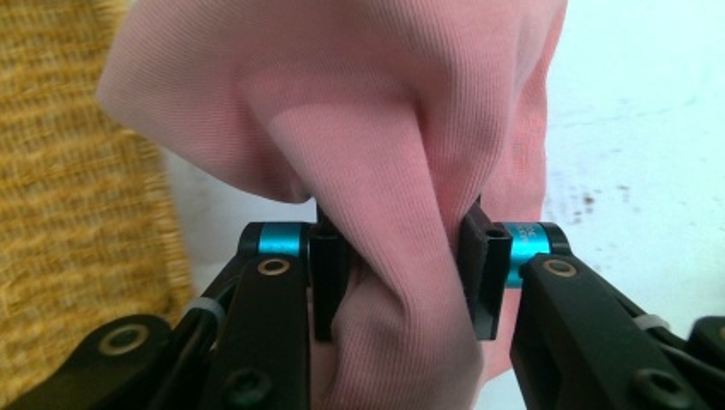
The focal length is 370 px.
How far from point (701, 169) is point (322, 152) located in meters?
0.37

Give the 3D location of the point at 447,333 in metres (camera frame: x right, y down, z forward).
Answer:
(0.019, 0.030, 0.085)

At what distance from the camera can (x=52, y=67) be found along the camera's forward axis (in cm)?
23.1

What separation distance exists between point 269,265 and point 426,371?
0.04 m

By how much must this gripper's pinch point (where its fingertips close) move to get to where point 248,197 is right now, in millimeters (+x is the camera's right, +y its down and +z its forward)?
(-91, -13, 152)

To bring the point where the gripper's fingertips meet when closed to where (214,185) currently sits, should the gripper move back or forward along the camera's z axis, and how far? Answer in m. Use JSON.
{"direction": "forward", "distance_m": 0.149}

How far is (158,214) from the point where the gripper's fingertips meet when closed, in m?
0.20

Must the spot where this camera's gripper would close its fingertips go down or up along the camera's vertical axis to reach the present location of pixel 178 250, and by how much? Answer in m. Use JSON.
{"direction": "down", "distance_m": 0.024}

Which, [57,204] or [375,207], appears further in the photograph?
[57,204]

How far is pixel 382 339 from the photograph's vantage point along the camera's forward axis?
84 millimetres

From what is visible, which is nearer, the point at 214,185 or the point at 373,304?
the point at 373,304

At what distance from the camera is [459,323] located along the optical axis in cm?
8.7

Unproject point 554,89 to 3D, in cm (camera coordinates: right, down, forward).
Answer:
(14.9, -9.0, 28.6)

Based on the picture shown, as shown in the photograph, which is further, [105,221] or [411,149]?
[105,221]

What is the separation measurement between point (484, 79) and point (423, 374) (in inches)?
2.64

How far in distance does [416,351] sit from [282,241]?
0.04 meters

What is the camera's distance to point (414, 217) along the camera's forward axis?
8.5 cm

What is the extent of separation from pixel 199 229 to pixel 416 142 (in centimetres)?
22.2

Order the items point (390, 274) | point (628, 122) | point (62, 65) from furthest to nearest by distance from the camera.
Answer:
point (628, 122)
point (62, 65)
point (390, 274)

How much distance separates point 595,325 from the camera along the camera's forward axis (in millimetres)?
61

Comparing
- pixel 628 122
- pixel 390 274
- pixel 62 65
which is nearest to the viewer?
pixel 390 274

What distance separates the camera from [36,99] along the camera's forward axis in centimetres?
23.1

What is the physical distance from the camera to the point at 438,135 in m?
0.09

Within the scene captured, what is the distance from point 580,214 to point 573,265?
0.25 m

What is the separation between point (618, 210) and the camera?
299mm

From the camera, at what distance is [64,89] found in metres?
0.23

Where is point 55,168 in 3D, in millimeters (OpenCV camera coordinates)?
(-197, -24, 236)
